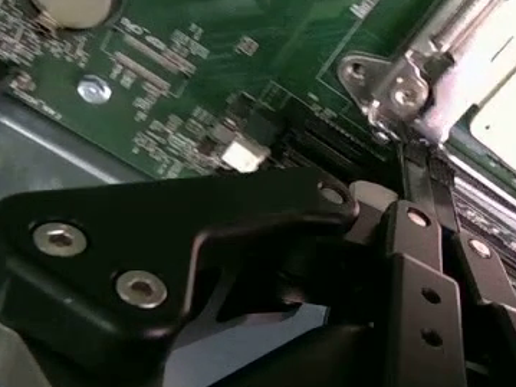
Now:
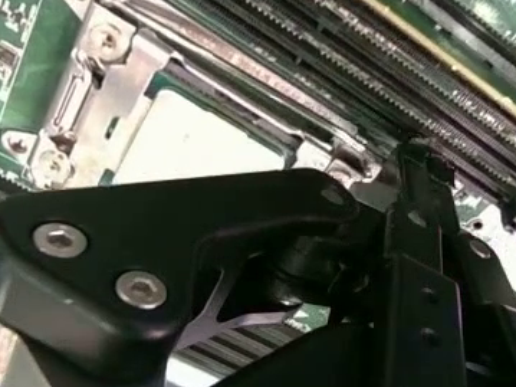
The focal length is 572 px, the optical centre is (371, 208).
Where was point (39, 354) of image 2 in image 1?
on the gripper
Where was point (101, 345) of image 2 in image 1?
on the gripper
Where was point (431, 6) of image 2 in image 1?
out of view
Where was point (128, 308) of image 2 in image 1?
on the gripper
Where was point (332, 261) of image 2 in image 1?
moved
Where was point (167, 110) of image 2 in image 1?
out of view
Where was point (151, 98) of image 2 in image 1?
out of view
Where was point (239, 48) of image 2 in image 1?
out of view
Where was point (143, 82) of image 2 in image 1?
out of view
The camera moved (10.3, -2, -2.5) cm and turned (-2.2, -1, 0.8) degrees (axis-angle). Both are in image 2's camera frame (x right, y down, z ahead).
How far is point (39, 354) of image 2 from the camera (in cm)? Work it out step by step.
In image 1: it moves with the camera, so can't triangulate
Depth by eye ≈ 7.0 cm
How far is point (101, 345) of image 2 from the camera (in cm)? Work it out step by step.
In image 1: it moves with the camera, so can't triangulate
Depth by eye ≈ 6.8 cm
